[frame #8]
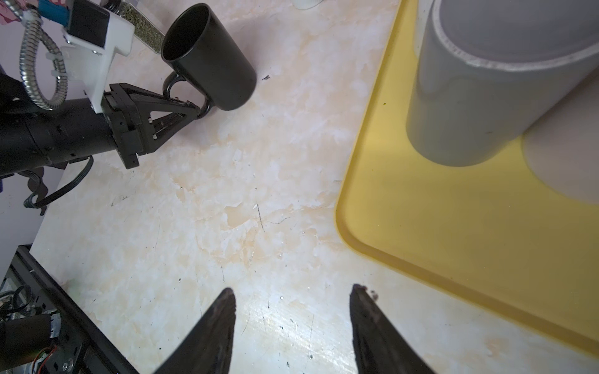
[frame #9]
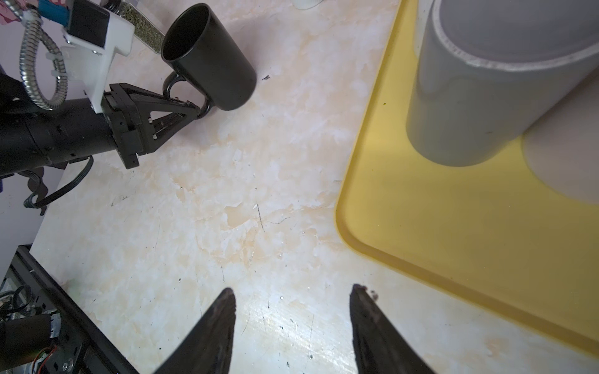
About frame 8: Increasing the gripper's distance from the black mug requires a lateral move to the right.
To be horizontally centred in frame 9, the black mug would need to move right.
